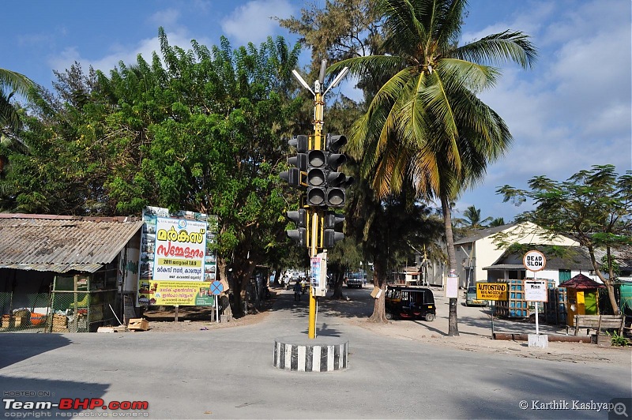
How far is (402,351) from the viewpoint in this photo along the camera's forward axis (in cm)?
1391

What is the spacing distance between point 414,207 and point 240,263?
10.0 meters

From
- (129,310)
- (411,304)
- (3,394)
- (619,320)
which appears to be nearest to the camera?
(3,394)

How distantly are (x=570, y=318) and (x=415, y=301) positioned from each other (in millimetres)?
7190

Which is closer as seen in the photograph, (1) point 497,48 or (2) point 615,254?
(1) point 497,48

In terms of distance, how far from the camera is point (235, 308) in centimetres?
2677

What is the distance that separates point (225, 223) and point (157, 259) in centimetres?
363

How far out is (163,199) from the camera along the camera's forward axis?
2130 cm

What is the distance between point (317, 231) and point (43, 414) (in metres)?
6.18

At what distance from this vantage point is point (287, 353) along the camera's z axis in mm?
10148

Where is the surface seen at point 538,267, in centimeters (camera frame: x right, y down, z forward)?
(695, 179, 1523)

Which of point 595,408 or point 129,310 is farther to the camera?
point 129,310

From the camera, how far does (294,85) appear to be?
2542cm

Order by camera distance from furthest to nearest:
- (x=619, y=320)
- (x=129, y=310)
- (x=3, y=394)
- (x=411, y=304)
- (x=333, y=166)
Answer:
(x=411, y=304) > (x=129, y=310) > (x=619, y=320) > (x=333, y=166) > (x=3, y=394)

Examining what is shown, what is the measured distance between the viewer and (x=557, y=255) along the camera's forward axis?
19031 millimetres

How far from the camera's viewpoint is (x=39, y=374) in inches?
356

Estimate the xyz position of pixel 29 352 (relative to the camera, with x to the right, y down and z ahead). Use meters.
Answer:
(-6.84, 3.41, 11.64)

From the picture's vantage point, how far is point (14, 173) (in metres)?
25.5

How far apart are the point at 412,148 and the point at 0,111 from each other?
58.7 ft

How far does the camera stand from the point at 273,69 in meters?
23.5

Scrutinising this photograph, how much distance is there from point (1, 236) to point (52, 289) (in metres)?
3.80

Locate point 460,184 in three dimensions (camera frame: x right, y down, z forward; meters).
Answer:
(5.64, -1.00, 18.94)

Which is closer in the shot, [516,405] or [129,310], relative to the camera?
[516,405]
